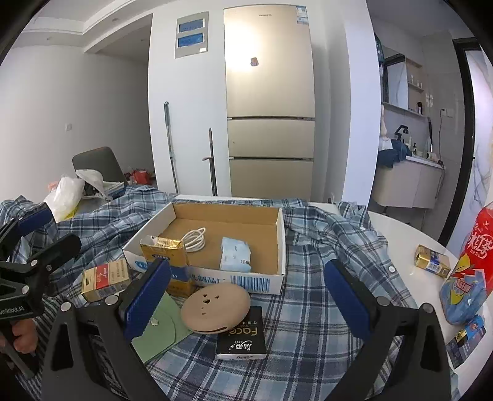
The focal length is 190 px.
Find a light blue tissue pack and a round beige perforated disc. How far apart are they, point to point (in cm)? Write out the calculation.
Light blue tissue pack: at (235, 259), depth ~ 24.8 cm
Round beige perforated disc: at (216, 308), depth ~ 17.7 cm
Offset across the image ~ 3.9 cm
Depth offset = 24.8 - 17.7 = 7.1 cm
Total distance = sqrt(offset across the image**2 + depth offset**2) = sqrt(3.9**2 + 7.1**2) = 8.1 cm
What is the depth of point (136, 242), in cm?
27.3
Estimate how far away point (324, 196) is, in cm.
164.4
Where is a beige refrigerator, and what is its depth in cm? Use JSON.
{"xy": [267, 43], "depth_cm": 80.2}
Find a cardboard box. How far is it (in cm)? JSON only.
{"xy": [257, 226], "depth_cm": 38.4}
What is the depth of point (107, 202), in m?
0.437
